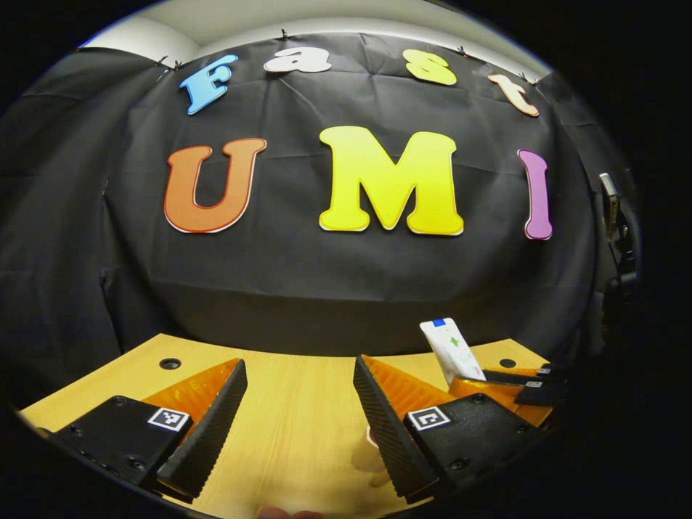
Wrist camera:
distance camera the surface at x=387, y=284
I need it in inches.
19.4 inches.
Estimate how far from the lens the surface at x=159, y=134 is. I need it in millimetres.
Estimated at 427 millimetres.
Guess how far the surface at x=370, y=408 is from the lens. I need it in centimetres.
9.9 centimetres, roughly.
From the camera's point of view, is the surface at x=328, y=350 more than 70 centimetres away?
No.
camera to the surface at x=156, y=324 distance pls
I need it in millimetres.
Looks like 457 millimetres.
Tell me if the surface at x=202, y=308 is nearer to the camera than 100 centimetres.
Yes.
